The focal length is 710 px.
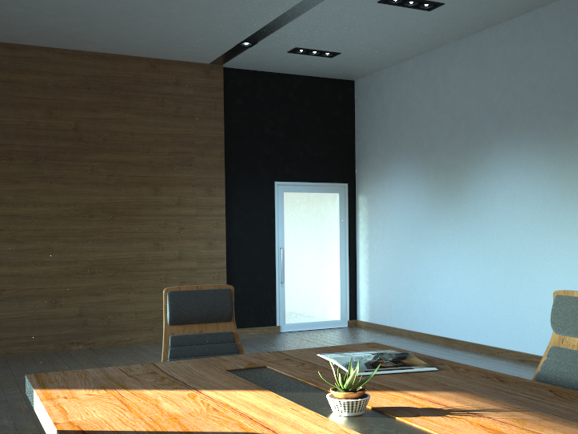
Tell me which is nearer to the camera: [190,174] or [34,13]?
[34,13]

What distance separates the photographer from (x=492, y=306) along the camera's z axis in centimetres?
798

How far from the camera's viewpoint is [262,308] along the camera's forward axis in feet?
32.9

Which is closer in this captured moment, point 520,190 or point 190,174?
point 520,190

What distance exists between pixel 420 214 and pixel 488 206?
1.31 metres

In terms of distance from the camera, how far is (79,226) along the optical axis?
29.2 ft

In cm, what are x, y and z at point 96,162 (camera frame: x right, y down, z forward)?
(-242, -67, 902)

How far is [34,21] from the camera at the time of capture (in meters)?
7.79

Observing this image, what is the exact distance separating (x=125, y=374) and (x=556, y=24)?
19.6ft

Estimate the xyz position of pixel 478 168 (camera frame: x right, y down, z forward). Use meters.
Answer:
(2.21, -0.56, 8.22)

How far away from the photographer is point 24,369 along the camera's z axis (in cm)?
756

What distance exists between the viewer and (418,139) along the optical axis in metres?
9.30

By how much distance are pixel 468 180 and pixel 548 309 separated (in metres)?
1.90

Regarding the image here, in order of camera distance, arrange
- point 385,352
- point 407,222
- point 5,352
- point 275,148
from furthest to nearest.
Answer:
point 275,148 → point 407,222 → point 5,352 → point 385,352

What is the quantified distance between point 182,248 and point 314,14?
3575mm

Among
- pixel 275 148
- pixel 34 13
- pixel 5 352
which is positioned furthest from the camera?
pixel 275 148

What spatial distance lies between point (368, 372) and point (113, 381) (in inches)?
41.5

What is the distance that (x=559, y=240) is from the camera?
7.10 meters

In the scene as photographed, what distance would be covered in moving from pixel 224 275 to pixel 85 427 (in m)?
7.51

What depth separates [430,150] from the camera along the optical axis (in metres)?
9.06

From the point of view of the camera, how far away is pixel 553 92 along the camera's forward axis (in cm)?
720

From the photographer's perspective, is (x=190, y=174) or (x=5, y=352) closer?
(x=5, y=352)

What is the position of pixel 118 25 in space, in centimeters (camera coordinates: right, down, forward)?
(-186, -209, 794)
